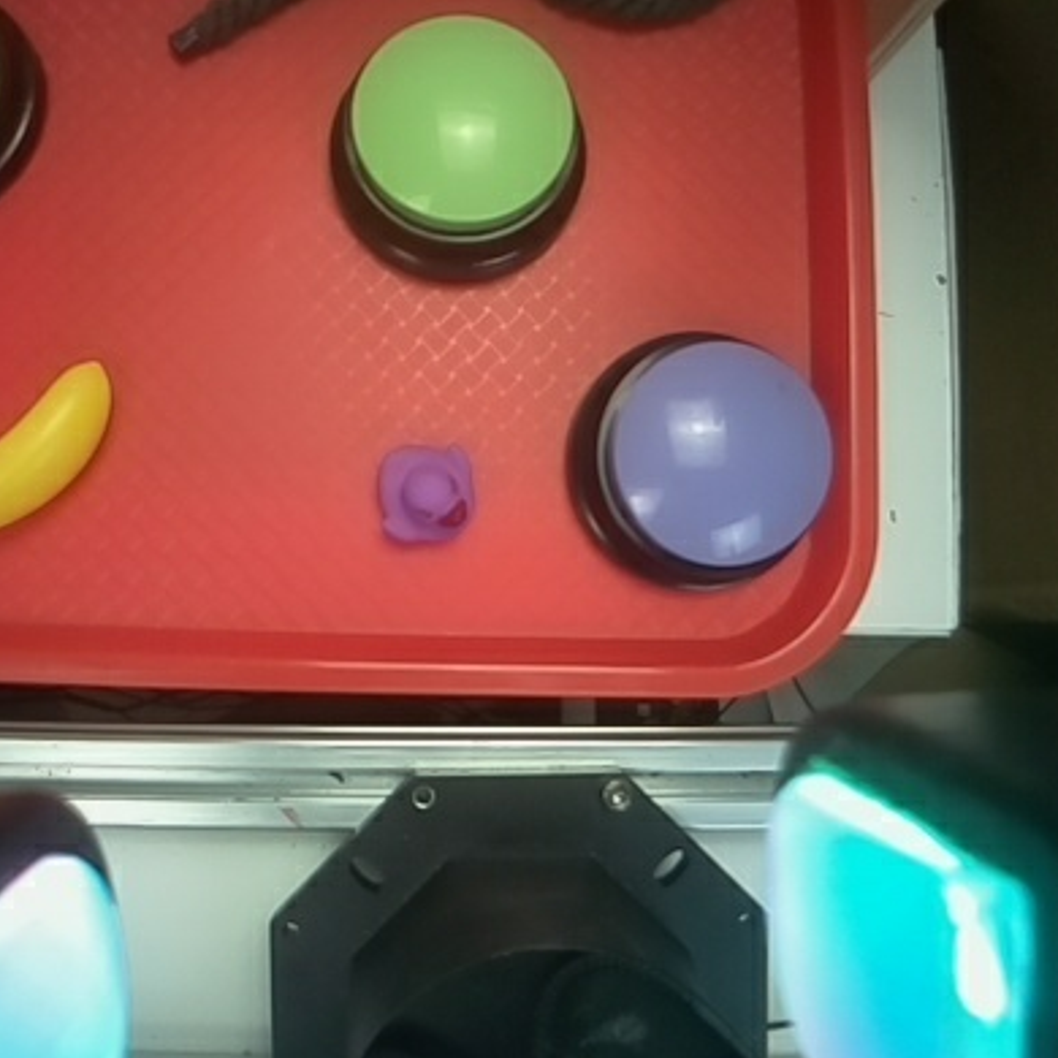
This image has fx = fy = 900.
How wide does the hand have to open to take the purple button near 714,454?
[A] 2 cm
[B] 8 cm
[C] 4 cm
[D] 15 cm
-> [B]
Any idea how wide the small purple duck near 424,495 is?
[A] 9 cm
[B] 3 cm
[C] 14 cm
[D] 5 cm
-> [B]
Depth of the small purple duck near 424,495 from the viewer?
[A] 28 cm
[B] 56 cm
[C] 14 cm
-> [A]
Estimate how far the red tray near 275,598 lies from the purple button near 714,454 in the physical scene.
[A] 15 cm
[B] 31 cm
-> [A]
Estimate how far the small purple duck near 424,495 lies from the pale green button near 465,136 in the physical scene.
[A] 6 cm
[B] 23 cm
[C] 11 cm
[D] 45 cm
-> [C]
